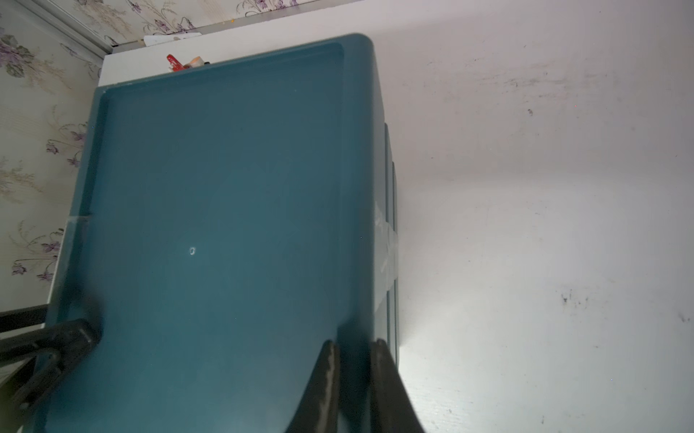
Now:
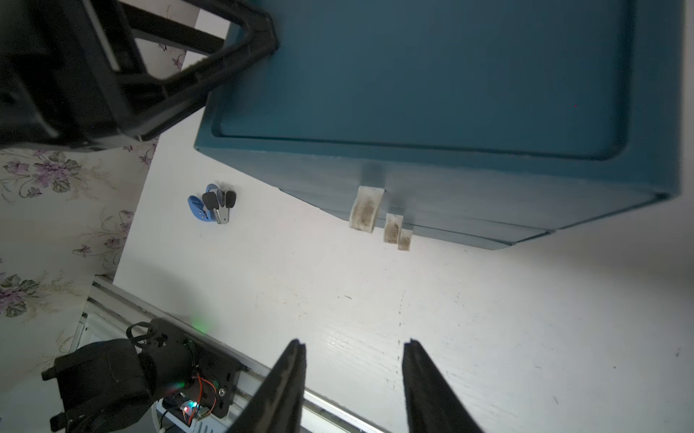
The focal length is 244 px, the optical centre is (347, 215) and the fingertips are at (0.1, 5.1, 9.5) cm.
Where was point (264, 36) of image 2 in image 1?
[77, 345]
